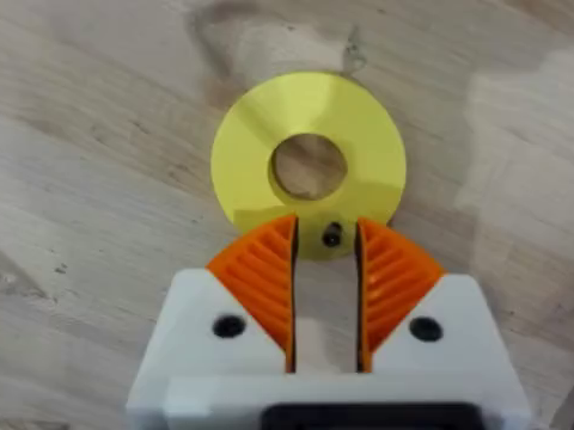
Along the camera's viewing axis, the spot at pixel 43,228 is 24cm out.
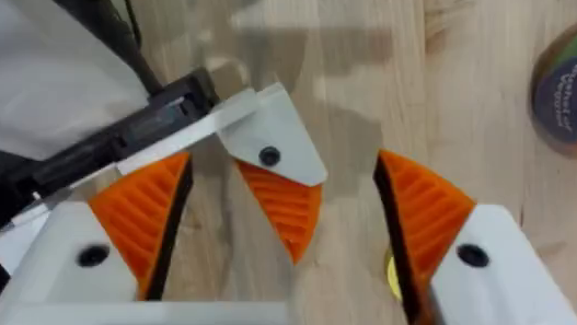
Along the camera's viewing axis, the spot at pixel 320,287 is 43cm out.
